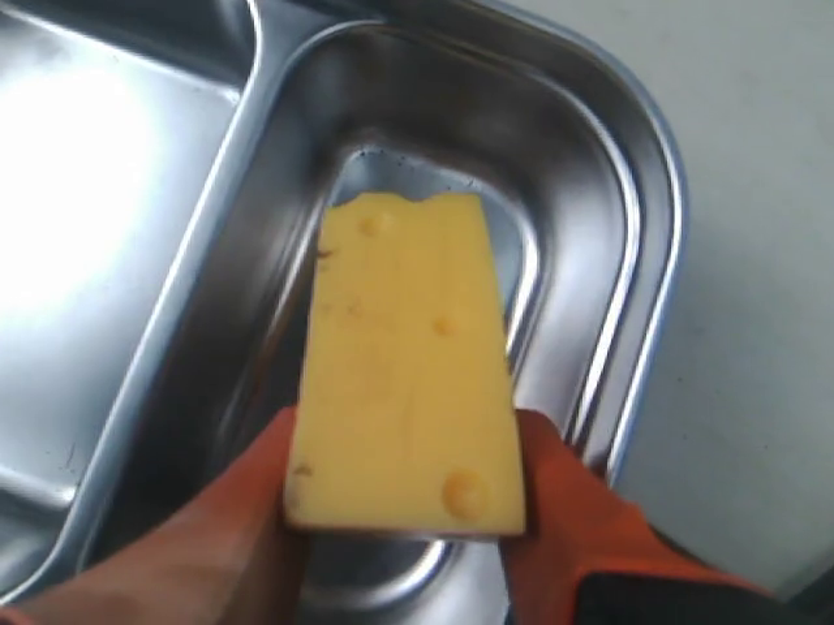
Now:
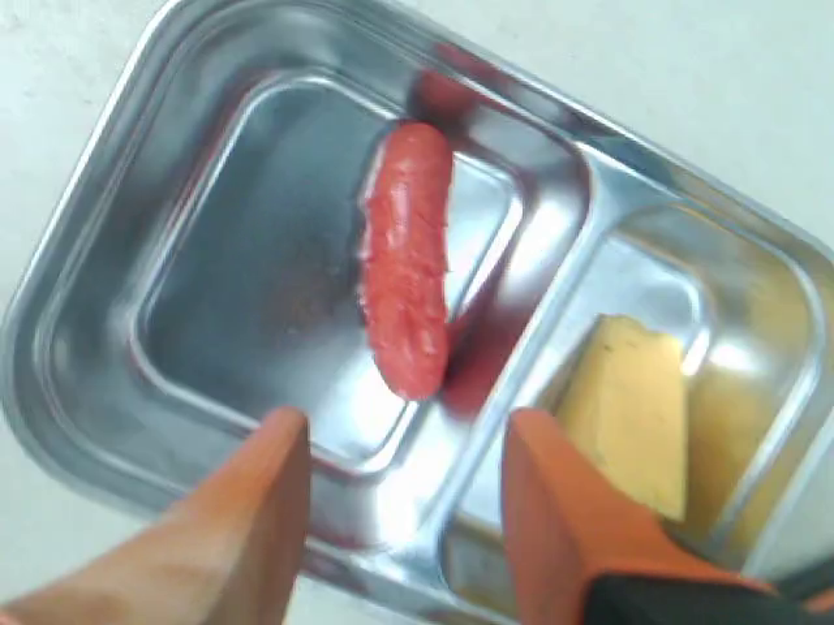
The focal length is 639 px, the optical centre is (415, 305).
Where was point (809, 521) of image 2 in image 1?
[785, 474]
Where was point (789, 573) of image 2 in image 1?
[776, 556]
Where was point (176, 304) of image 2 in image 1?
out of view
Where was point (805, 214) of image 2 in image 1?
[658, 64]
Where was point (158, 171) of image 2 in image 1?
out of view
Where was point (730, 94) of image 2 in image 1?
out of view
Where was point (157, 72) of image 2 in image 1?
out of view
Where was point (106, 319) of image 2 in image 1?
out of view
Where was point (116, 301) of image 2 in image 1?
out of view
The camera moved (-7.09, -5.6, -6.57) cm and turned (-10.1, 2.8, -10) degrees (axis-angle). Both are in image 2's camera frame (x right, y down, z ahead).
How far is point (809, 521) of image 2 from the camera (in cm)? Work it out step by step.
In image 1: (785, 474)
Lens distortion: small
Corrected for the turn = (785, 474) rotated by (10.1, -2.8, 10) degrees = (709, 410)
Disparity in y = 410 - 521 = -111 px
Pixels from centre = 410 - 305 = 105 px
Depth = (focal length * move down - pixels from centre * move ahead) / disparity = (639 * (-5.6) - 105 * (-6.57)) / (-111) = (-3578.4 - (-689.85)) / (-111) = -2888.55 / (-111) = 26.0 cm
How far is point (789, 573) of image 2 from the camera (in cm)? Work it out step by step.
In image 1: (776, 556)
Lens distortion: small
Corrected for the turn = (776, 556) rotated by (10.1, -2.8, 10) degrees = (682, 480)
Disparity in x = 682 - 789 = -107 px
Pixels from centre = 682 - 415 = 267 px
Depth = (focal length * move right - pixels from centre * move ahead) / disparity = (639 * (-7.09) - 267 * (-6.57)) / (-107) = (-4530.51 - (-1754.19)) / (-107) = -2776.32 / (-107) = 25.9 cm
